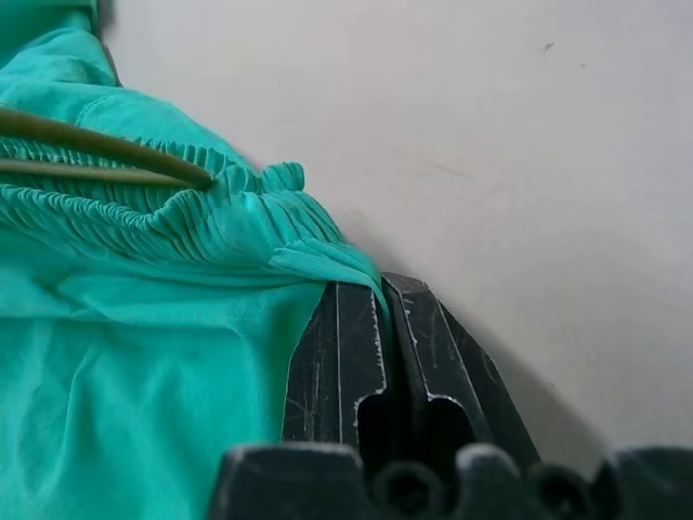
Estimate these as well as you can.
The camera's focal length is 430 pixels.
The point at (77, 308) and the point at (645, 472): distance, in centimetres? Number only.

15.3

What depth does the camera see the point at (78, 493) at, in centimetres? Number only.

12.5

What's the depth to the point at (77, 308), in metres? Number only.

0.139

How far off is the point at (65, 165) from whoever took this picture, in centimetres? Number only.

11.1

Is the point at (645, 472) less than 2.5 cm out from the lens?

No

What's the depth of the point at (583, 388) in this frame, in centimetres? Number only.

10.2

